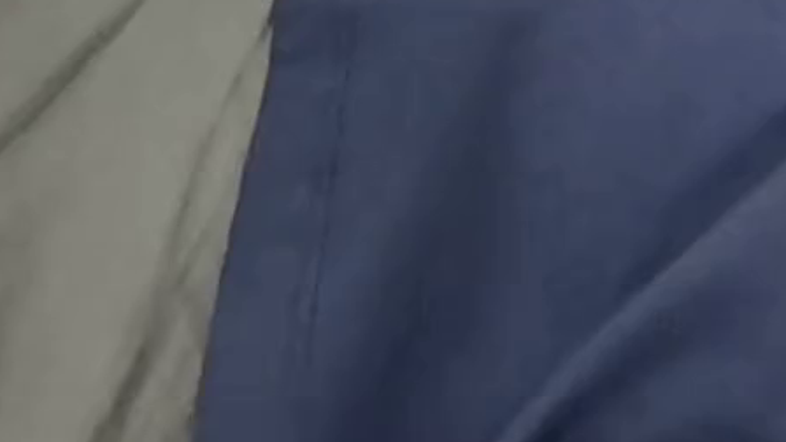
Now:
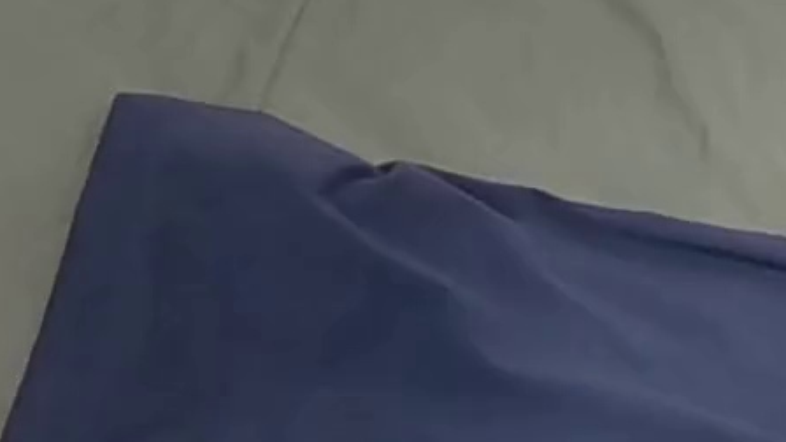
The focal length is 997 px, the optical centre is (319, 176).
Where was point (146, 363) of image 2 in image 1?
out of view
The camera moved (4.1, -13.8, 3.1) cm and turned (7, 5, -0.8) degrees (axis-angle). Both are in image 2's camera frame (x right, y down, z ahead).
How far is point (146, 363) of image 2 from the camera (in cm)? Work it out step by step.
Same point in image 1: out of view, so can't triangulate
Depth ≈ 27.4 cm
